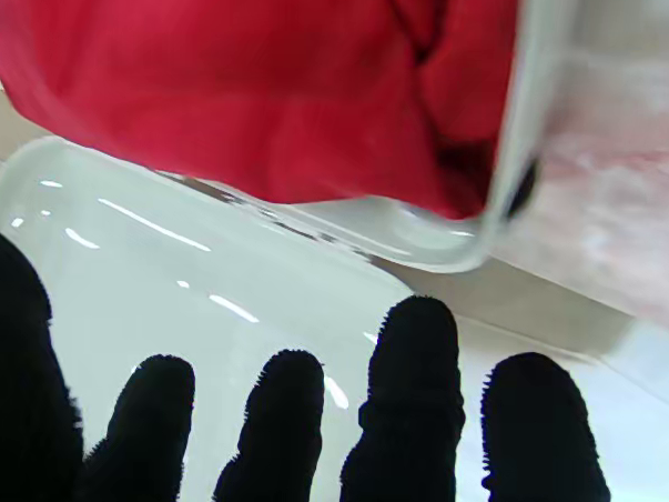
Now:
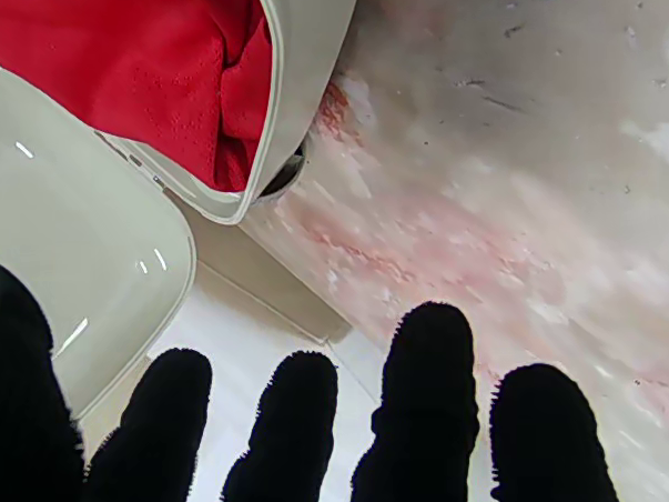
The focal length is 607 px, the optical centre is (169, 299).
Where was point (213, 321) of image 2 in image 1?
hidden
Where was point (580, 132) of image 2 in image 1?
out of view
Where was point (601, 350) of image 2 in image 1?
out of view
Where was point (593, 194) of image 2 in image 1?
out of view
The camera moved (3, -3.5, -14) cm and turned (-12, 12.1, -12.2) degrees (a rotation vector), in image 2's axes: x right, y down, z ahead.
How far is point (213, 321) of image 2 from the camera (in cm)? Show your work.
Same point in image 1: hidden, so can't triangulate
Depth by eye ≈ 52.2 cm
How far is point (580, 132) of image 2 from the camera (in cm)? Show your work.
Same point in image 1: out of view, so can't triangulate
Depth by eye ≈ 18.9 cm
